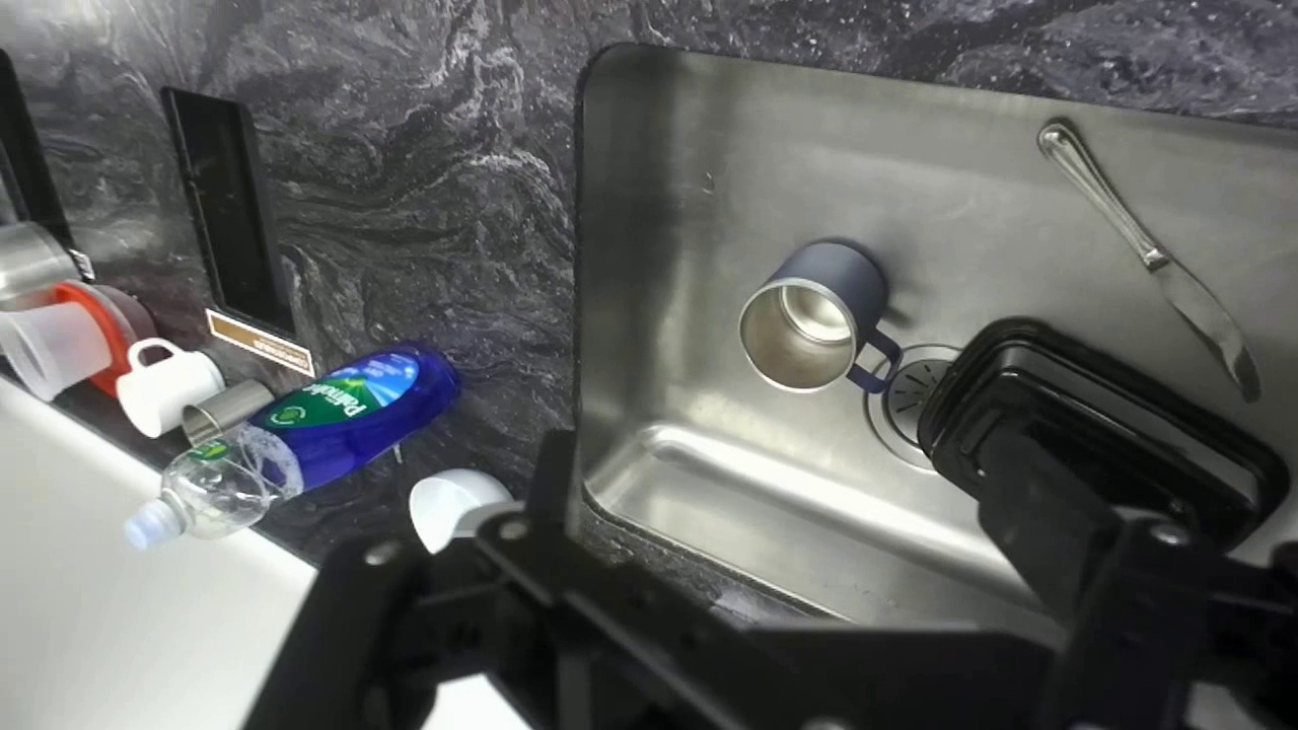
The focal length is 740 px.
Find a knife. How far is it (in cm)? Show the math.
Location: (1109, 214)
Edges: (1046, 124), (1260, 382)
Apparent size = √((1260 - 1046)² + (382 - 124)²) = 335 px
Real size ≈ 22.0 cm
Depth = focal length · real size / apparent size = 740 · 22.0 / 335 = 48.6 cm
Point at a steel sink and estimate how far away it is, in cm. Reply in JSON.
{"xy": [699, 172], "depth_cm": 63.8}
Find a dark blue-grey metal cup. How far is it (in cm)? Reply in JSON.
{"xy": [847, 279], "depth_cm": 54.5}
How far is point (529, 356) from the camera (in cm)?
63.8
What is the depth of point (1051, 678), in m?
0.078
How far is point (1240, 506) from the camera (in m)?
0.494
